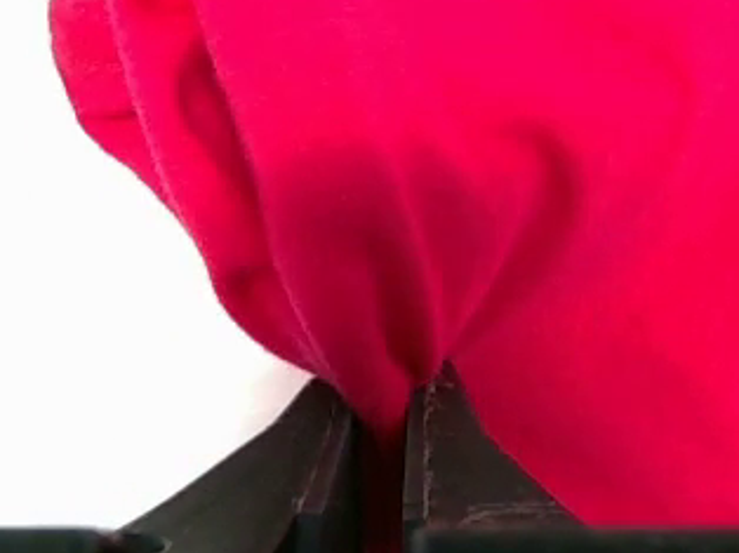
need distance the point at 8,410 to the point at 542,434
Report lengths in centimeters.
12.8 cm.
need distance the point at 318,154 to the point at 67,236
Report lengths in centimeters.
10.4 cm.
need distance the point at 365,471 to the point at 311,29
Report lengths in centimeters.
6.0 cm.
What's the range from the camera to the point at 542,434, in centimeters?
14.5 cm.
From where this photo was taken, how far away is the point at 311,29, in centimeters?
12.8 cm.
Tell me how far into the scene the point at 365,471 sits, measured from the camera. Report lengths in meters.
0.122 m.
